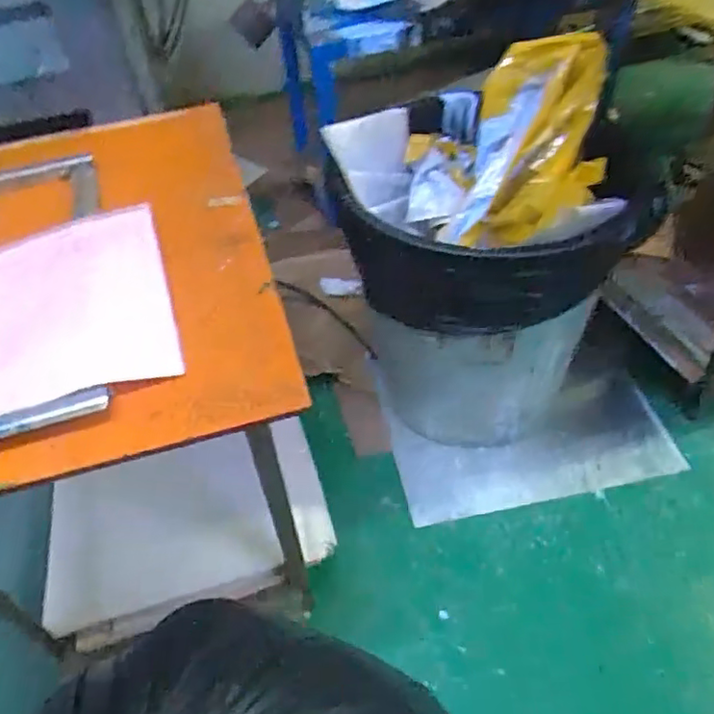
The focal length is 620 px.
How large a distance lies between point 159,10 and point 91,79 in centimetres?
119.8

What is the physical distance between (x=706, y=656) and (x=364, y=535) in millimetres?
618

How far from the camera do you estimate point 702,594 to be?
1.090m

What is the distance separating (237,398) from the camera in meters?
0.629

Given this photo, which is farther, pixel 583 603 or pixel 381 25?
pixel 381 25

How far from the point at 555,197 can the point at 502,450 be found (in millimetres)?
567

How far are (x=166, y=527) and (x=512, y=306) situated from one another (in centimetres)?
65.0

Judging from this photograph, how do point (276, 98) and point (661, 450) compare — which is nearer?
point (661, 450)

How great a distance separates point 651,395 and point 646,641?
498 millimetres

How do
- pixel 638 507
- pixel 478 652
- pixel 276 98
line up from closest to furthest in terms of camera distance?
pixel 478 652, pixel 638 507, pixel 276 98

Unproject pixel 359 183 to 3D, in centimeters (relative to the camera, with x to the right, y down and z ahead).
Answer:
(0.4, -29.7, 106.6)

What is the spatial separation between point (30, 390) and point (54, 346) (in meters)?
0.062

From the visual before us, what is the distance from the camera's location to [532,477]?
126.5cm

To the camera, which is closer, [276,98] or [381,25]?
[381,25]

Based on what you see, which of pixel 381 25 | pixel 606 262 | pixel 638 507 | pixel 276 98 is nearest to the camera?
pixel 606 262

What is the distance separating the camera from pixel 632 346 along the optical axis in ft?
4.435

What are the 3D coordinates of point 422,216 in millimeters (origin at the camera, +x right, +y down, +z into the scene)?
(112, -240, 1060)

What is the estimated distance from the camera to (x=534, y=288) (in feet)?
3.074

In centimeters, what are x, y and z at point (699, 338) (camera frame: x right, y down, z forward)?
(73.4, -4.0, 133.7)

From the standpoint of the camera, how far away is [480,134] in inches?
39.62

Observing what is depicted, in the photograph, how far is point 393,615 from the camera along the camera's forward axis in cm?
110.2

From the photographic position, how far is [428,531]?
1202 mm

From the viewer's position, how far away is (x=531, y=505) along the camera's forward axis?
1.211 m
